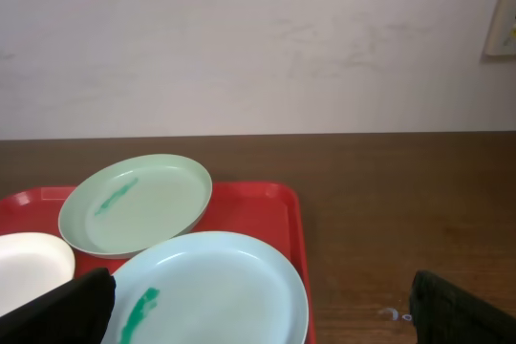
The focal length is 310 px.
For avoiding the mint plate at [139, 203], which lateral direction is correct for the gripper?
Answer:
right
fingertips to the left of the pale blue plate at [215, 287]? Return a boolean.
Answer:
false
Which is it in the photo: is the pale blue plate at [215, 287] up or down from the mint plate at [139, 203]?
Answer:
down
